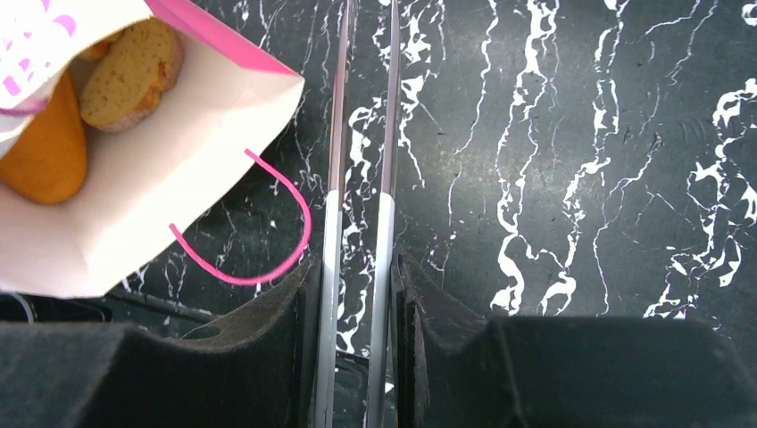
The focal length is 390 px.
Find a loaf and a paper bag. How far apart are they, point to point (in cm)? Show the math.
Loaf: at (135, 73), depth ≈ 29.1 cm
Paper bag: at (166, 165), depth ≈ 29.7 cm
Difference across the image ≈ 7.3 cm
Depth difference = 29.7 − 29.1 = 0.6 cm
Distance = √(difference across the image² + depth difference²) = √(7.3² + 0.6²) = 7.3 cm
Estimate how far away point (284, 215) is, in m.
0.35
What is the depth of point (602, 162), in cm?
30.8
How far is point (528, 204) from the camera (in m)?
0.32
